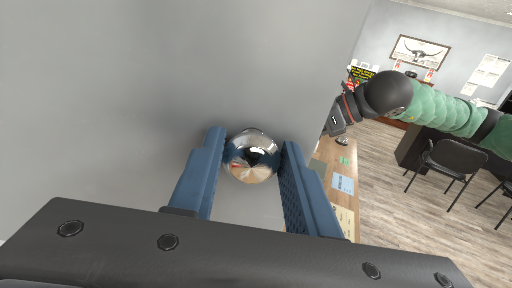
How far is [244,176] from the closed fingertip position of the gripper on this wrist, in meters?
0.021

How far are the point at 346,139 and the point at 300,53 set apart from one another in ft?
5.012

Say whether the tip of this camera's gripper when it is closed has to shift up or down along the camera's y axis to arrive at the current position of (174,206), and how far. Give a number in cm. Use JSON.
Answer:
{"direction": "down", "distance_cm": 1.9}

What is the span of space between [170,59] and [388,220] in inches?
113.85

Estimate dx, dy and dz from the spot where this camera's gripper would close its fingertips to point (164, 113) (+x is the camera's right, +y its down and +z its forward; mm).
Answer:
(-56, -22, 4)

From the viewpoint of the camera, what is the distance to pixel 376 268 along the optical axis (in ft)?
0.206

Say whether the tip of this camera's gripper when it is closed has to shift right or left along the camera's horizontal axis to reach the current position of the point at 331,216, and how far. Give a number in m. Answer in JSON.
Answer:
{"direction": "right", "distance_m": 0.032}

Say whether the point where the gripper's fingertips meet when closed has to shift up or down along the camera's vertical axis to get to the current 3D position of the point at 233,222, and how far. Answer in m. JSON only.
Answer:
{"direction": "down", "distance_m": 0.062}

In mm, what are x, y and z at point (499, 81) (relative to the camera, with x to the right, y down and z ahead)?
(5045, -1295, 5081)

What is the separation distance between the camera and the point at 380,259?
2.60 inches

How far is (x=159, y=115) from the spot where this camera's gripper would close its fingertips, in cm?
6.3

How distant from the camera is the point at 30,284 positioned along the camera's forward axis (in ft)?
0.141

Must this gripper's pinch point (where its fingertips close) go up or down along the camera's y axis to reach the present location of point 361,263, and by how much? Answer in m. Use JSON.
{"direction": "down", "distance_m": 0.028}

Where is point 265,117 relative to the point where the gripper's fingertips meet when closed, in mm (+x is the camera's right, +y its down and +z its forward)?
(8, -20, 5)

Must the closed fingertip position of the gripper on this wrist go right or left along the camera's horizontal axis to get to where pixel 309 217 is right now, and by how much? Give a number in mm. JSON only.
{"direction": "right", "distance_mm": 23}

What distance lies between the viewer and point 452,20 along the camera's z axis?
4.988 meters

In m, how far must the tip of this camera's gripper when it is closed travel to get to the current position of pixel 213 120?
0.031

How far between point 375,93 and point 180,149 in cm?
40.5

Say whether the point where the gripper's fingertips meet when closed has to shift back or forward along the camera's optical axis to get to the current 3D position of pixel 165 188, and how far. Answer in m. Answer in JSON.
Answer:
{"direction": "forward", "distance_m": 0.031}

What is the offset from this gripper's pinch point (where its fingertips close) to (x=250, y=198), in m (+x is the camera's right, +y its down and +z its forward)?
(-0.002, 0.040, 0.036)
